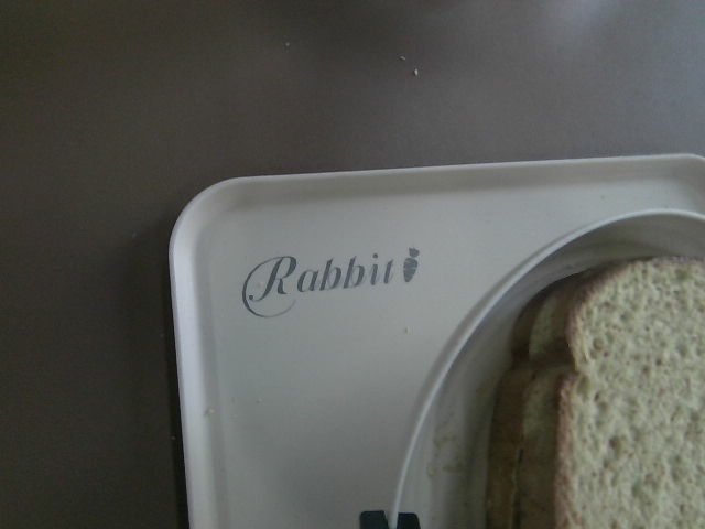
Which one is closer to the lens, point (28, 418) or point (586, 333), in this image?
point (586, 333)
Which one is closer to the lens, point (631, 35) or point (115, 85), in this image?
point (115, 85)
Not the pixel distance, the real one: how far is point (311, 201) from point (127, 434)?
13.3 cm
